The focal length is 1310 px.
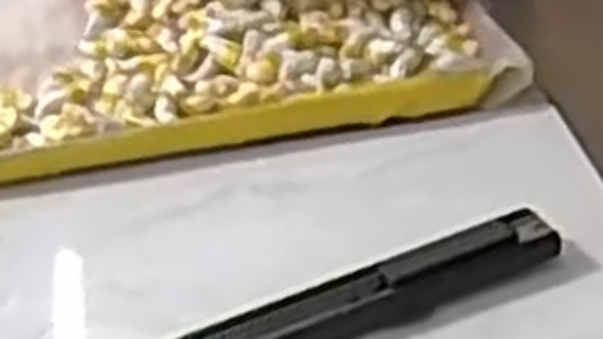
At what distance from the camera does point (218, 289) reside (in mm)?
332

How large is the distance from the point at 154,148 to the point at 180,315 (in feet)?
0.235

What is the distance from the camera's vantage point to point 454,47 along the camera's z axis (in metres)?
0.411

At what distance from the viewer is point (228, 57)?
1.343ft

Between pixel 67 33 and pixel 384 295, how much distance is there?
7.03 inches

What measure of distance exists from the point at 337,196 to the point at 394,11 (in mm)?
90

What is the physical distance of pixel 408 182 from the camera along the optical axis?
370 mm

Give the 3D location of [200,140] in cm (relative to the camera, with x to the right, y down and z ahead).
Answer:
(-3.0, -0.9, 38.4)

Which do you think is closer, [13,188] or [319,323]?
[319,323]

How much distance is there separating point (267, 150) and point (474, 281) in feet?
0.278

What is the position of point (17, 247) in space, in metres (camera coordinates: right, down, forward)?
(-0.078, 0.021, 0.354)

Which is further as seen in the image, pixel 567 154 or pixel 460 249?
pixel 567 154

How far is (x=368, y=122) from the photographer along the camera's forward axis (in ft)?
1.275

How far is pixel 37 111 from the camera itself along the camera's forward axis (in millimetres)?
398

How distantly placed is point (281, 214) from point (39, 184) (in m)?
0.072

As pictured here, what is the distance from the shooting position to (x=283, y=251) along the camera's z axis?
1.128 ft

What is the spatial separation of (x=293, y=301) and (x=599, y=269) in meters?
0.078

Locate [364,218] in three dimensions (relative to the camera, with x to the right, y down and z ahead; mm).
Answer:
(16, 13, 354)

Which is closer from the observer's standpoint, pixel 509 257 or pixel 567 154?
pixel 509 257

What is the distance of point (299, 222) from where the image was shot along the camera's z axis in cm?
35.4

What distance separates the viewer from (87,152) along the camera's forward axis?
375mm
